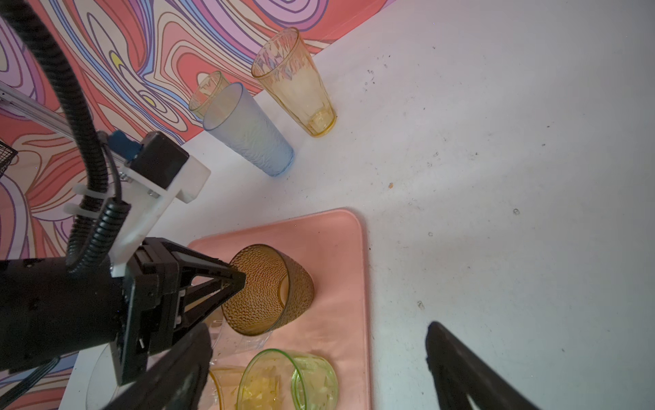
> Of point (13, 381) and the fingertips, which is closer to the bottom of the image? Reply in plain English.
Point (13, 381) is nearer the bottom of the image than the fingertips.
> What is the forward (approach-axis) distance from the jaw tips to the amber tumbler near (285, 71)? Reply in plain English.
Estimated 27.8 centimeters.
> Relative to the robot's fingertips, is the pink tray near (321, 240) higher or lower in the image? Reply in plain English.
In the image, the pink tray near (321, 240) appears higher than the robot's fingertips.
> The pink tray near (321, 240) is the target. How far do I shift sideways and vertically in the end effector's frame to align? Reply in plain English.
Move the gripper 1.4 centimeters to the right and 9.7 centimeters down.
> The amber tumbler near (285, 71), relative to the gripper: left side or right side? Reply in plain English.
Hmm, left.
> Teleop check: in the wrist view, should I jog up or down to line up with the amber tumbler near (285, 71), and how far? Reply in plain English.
A correction of 9.7 centimeters up.
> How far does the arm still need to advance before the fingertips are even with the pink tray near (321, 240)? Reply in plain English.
I'd say 20.1 centimeters.
